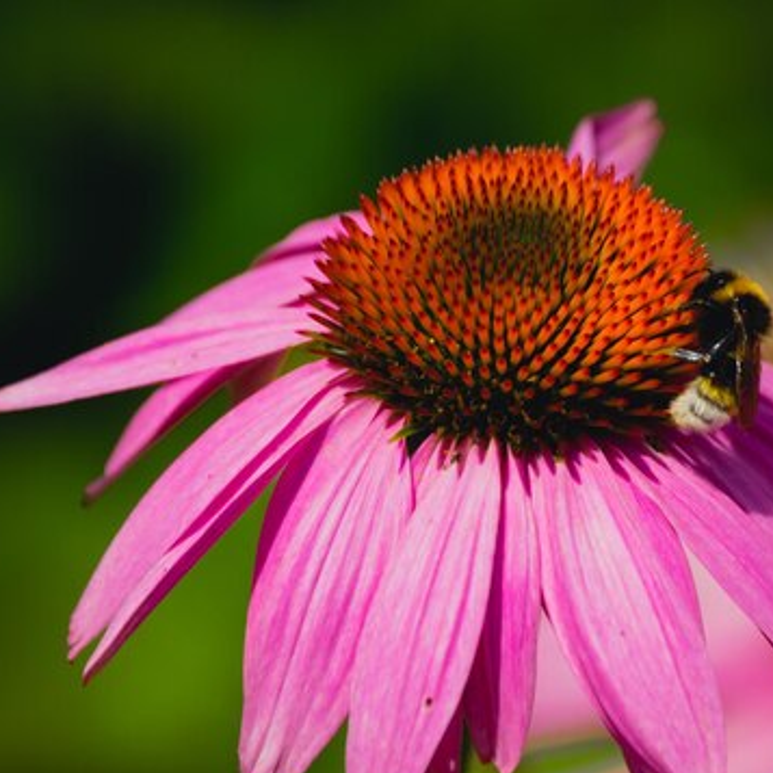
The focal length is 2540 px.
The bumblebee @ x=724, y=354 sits 23.2 cm from the camera.
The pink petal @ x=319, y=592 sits 21.9 cm from the camera.
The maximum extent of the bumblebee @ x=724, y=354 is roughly 1.5 cm.
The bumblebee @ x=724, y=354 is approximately 0.8 cm in width.
